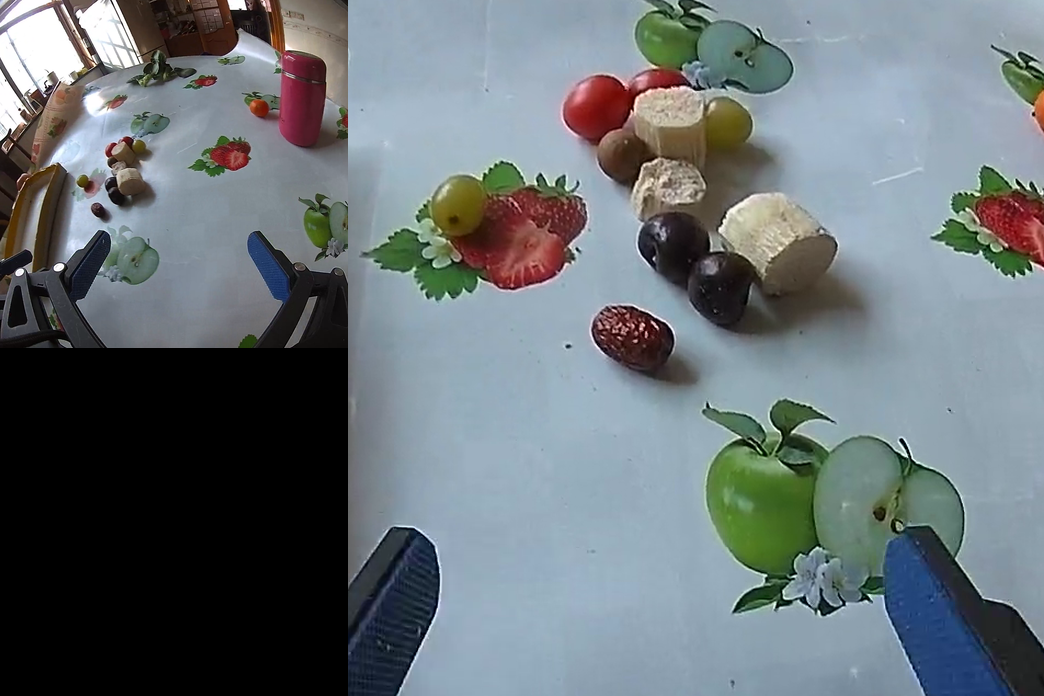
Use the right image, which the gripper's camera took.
**depth from camera for the red date at pixel (633,337)
Roughly is fine. Write numbers in words.**
two hundred thirty-six millimetres

**So how long's the pale cut sugarcane chunk at pixel (781,241)? Roughly is fine. Write numbers in words.**
forty-five millimetres

